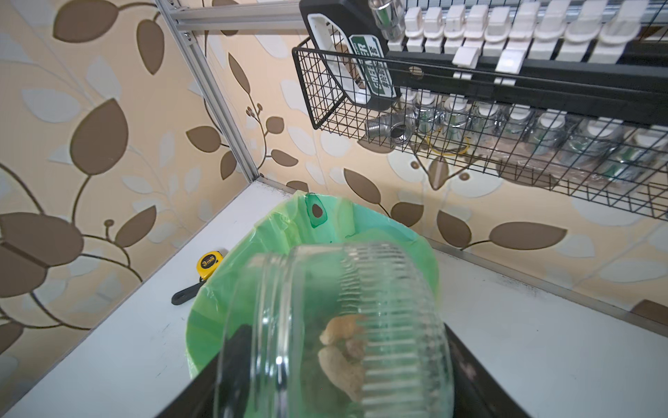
point (577, 15) depth value: 4.6 in
farther from viewpoint point (478, 312) vs point (436, 373): Point (478, 312)
distance from camera to point (497, 243): 18.3 in
